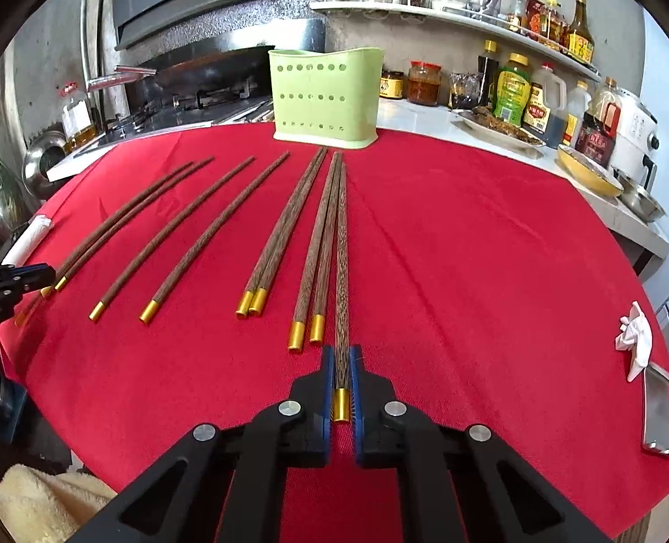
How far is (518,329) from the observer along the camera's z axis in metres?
0.14

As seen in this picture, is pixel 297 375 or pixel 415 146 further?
pixel 415 146

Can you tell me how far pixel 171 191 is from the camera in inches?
10.29

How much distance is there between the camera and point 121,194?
27.3 centimetres

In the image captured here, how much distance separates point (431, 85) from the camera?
23.13 inches

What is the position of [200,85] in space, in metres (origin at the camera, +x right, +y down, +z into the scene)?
(-0.336, -0.471, 0.512)

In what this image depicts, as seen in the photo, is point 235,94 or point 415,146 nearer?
point 415,146

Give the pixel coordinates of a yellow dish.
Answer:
(589, 170)

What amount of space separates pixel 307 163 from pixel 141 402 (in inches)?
10.78

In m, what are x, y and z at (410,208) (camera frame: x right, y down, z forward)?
(0.065, -0.055, 0.226)

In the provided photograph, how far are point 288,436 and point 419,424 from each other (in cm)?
3.6

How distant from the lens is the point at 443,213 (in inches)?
8.84

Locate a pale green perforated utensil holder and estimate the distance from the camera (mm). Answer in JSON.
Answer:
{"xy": [326, 101], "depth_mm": 295}

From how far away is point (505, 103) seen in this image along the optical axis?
56.0 centimetres

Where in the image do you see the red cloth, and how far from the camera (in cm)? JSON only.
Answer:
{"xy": [471, 259], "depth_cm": 18.4}

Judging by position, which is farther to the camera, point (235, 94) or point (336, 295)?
point (235, 94)

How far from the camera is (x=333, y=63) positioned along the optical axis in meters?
0.26

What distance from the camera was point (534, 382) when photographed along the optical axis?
116mm

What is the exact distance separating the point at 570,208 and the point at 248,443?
0.42 meters

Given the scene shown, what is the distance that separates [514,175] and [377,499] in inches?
15.64
